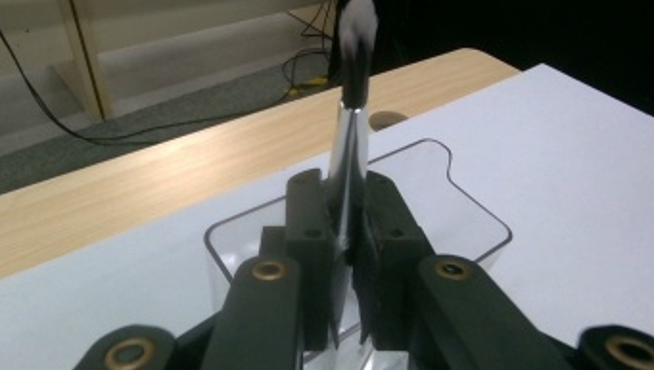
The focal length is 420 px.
What is the distance between the spot at pixel (x=75, y=33) and the spot at pixel (x=41, y=77), measured point to point? Report lengths in mm. Digits only.
508

Estimate how far from the lens the spot at pixel (x=428, y=33) is. Report lengths in mm. Digits only.
1334

Find the depth of the spot at pixel (x=551, y=106). Report lengths in mm. Digits only.
466

Compute the depth of the spot at pixel (x=188, y=6) in camera coordinates. Report lengths in mm. Digits only.
1298

What's the depth to the spot at pixel (x=41, y=77)? Report lengths in mm. Digits only.
1465

Is the spot at pixel (x=520, y=183) farther from the camera than the spot at pixel (x=75, y=33), or is it the other way around?
spot at pixel (x=75, y=33)

I want to know how far the spot at pixel (x=397, y=131) is from the camera. Report lengths in mm. Digits only.
391

